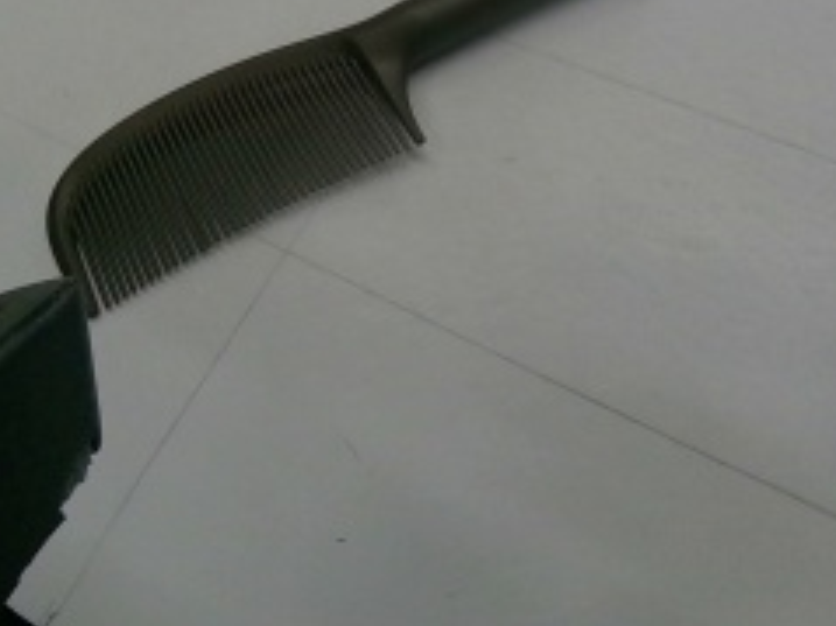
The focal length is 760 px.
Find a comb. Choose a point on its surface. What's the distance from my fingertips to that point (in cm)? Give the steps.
Where the fingertips would meet: at (457, 309), depth ≈ 11.2 cm
Comb: at (253, 152), depth ≈ 21.9 cm
Forward = object depth − fingertip depth = 21.9 − 11.2 = 10.7 cm
Right of the fingertips ≈ -5.0 cm
Down from the fingertips ≈ -3.9 cm
Straight-line distance = √(forward² + right² + down²) = √(10.7² + (-5.0)² + (-3.9)²) = 12.4 cm
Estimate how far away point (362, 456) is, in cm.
18.7
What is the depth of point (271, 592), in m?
0.176
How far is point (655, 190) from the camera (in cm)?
21.1
